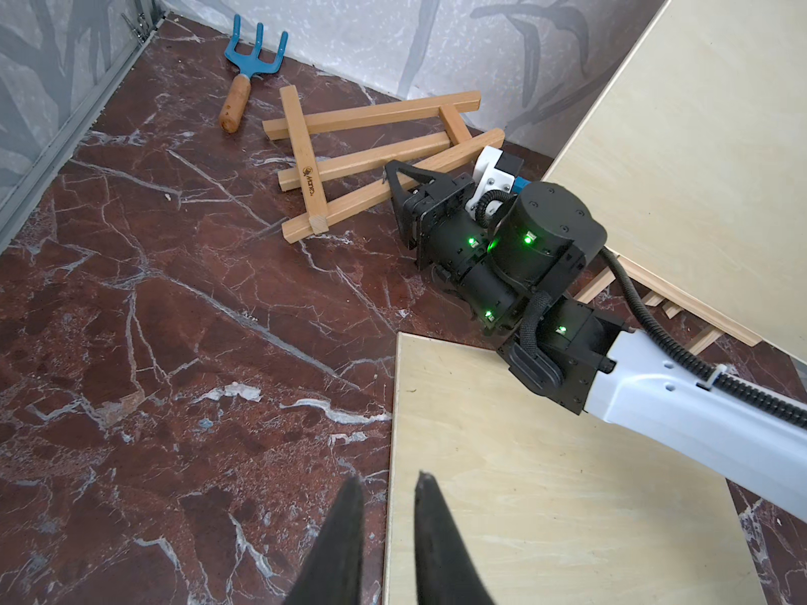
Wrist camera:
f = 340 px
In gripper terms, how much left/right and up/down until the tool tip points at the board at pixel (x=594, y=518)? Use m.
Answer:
0.215 m right and 0.262 m down
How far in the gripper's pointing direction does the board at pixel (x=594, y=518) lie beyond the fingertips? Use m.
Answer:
0.158 m
